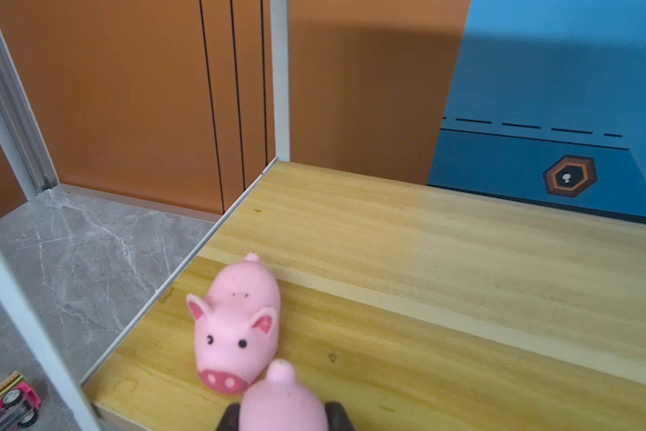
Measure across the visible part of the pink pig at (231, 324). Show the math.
True span ≈ 2.9 cm
Endpoints: (194, 331), (278, 317)
Span in pixels = √((278 - 194)² + (331 - 317)²) = 85 px
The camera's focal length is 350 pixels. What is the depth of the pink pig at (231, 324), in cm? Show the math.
Depth = focal length · true span / span in pixels = 350 · 2.9 / 85 = 11.9 cm
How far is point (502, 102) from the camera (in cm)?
35.0
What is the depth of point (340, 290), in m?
0.17
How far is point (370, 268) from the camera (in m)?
0.18
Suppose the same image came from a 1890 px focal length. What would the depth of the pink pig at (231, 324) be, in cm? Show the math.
Depth = focal length · true span / span in pixels = 1890 · 2.9 / 85 = 64.5 cm
